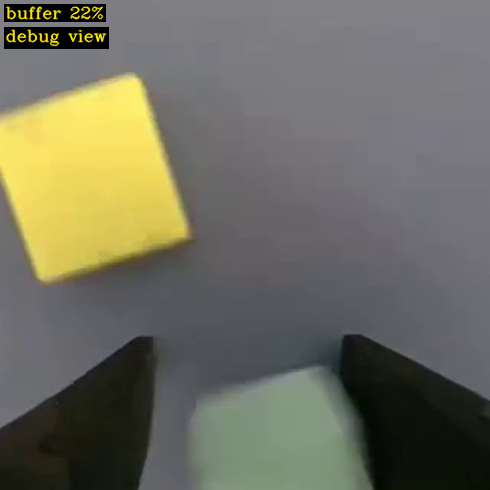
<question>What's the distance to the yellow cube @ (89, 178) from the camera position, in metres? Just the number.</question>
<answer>0.091</answer>
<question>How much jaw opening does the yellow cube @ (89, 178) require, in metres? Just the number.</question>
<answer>0.031</answer>
